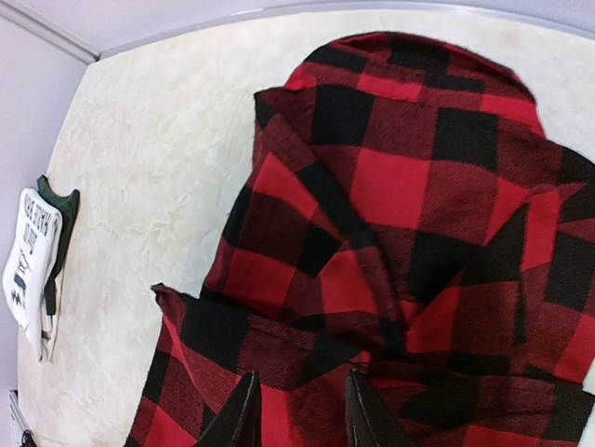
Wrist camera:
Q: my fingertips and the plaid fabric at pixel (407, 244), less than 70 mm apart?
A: No.
